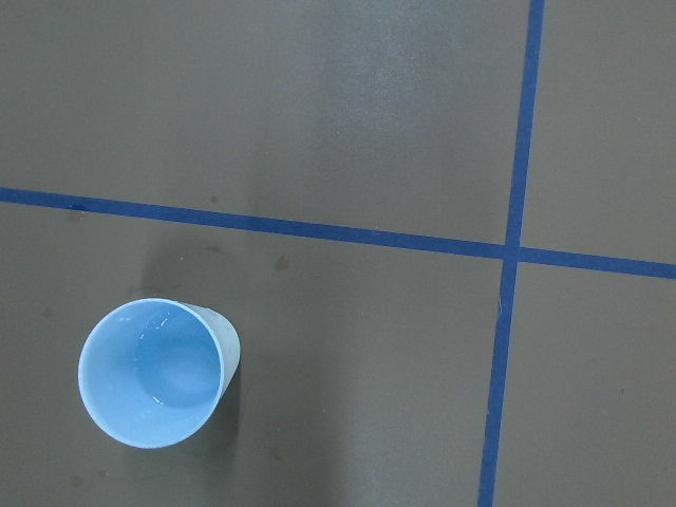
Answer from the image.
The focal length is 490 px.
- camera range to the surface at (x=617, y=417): 32.4 cm
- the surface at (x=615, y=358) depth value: 32.6 cm
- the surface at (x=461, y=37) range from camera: 34.0 cm
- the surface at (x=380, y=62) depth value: 34.0 cm
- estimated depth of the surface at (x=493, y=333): 32.9 cm
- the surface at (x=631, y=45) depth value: 33.6 cm
